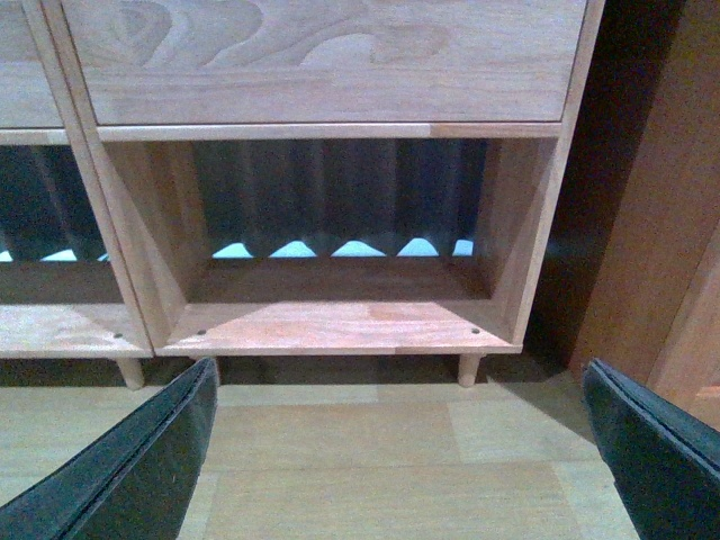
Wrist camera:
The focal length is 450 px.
sensor-to-darker brown cabinet at pixel 659,225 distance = 54 centimetres
distance camera to the spot at pixel 51,199 = 83 centimetres
greater camera distance (the spot at pixel 304,453, the spot at pixel 8,125) = the spot at pixel 304,453
point-to-point distance the spot at pixel 304,453–the darker brown cabinet at pixel 659,225 = 58 centimetres
